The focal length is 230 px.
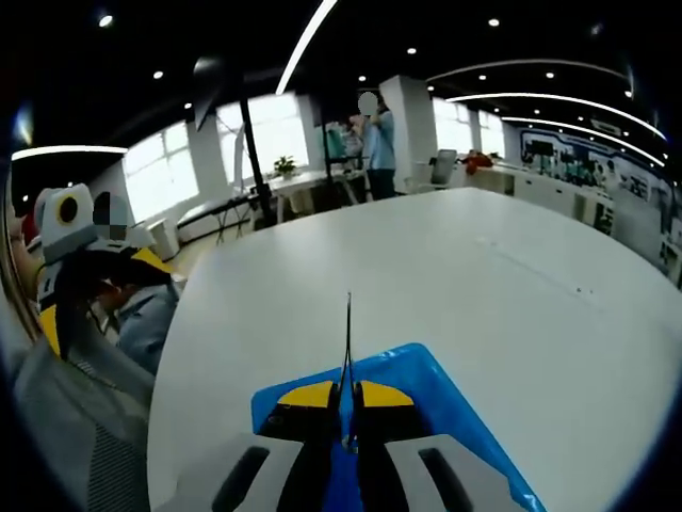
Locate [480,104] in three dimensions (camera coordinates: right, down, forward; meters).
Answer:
(3.371, -4.182, 3.603)

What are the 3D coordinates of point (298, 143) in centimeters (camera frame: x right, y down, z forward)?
(-79.4, -228.9, 345.6)

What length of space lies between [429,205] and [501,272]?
41.9cm

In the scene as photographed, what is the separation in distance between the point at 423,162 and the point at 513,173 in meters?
1.74

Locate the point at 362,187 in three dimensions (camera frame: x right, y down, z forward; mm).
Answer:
(186, -837, 2083)

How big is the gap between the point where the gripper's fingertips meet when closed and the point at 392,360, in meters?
0.03

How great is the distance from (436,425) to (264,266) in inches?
15.12

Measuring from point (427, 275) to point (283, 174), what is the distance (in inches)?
107.45

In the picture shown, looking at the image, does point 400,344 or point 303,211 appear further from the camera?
point 303,211

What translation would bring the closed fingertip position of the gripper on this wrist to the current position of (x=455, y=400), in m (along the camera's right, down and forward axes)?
(0.060, 0.011, -0.024)

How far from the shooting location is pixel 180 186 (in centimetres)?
289.8

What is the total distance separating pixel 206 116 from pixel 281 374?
0.94 meters

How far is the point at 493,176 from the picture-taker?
2.10 meters

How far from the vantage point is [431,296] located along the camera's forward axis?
27.0 centimetres

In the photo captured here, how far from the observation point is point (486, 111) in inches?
152.95

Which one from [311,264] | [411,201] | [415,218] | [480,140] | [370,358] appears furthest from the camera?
[480,140]

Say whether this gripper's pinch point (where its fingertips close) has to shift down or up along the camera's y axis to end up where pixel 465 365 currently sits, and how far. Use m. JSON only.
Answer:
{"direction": "down", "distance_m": 0.023}

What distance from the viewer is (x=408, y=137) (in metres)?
2.96

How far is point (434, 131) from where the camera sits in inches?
121.90

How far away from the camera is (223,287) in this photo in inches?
14.32

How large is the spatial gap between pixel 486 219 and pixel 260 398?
0.62 meters

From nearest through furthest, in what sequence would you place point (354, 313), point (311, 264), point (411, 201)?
point (354, 313) → point (311, 264) → point (411, 201)

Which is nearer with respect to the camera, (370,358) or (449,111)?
(370,358)

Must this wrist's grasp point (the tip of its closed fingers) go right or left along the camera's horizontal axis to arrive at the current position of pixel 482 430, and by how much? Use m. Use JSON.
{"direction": "right", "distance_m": 0.068}

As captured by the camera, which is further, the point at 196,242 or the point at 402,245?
the point at 196,242

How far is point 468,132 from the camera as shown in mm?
4015

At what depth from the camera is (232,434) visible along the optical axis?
0.14 metres
